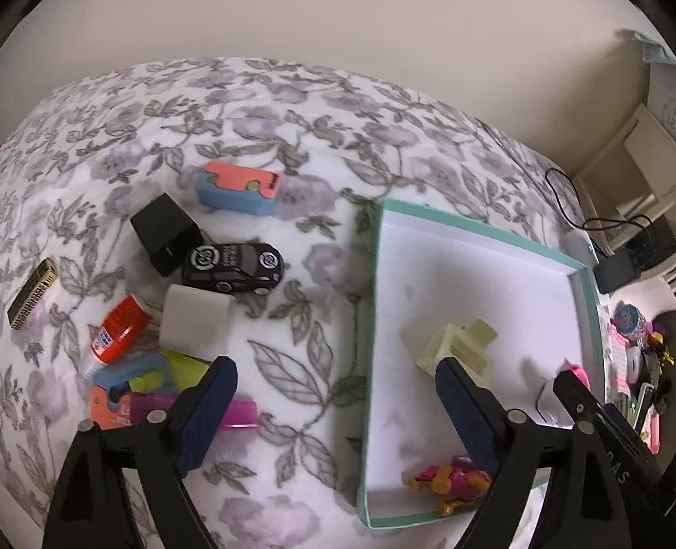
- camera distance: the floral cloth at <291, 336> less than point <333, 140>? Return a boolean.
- true
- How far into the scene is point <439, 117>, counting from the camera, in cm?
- Estimated at 34.3 centimetres.
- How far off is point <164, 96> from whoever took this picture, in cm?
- About 27.0 centimetres.
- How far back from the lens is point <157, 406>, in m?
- 0.120 metres or so.
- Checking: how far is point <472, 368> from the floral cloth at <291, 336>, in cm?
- I get 12.9 centimetres.
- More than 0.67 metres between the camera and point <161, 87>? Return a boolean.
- false
